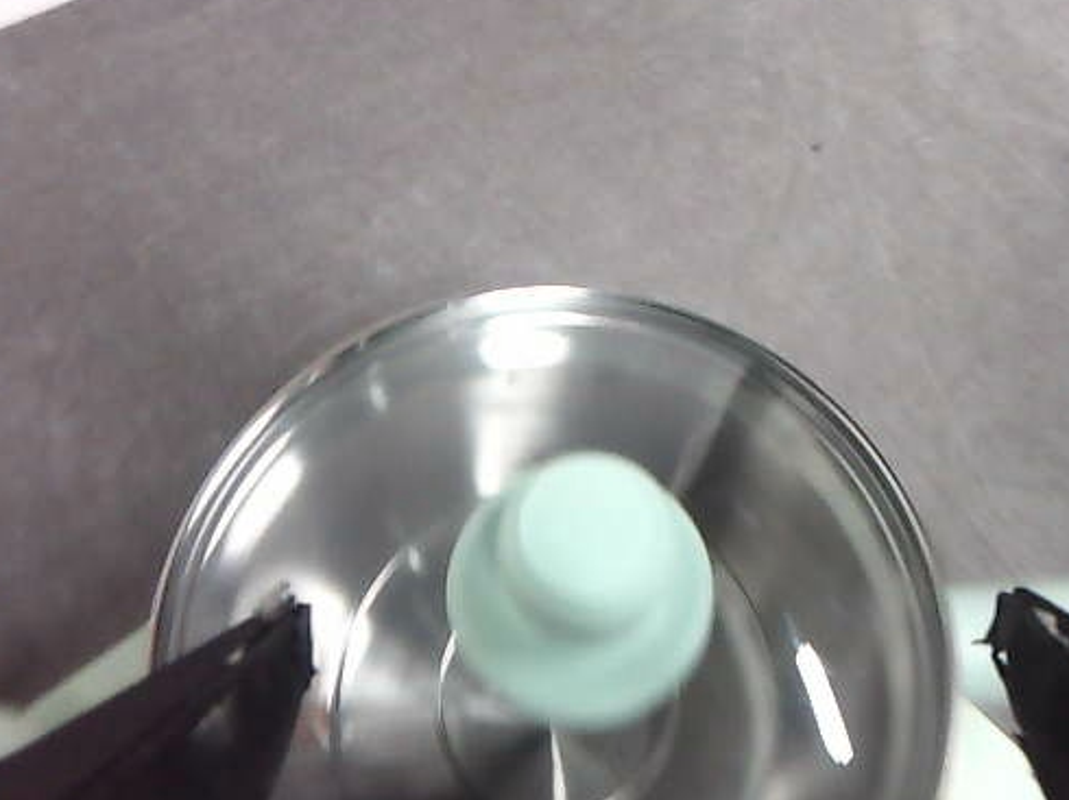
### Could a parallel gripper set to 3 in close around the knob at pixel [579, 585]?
Yes

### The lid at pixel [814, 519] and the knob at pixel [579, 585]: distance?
3 in

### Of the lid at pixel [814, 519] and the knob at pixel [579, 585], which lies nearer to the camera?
The knob

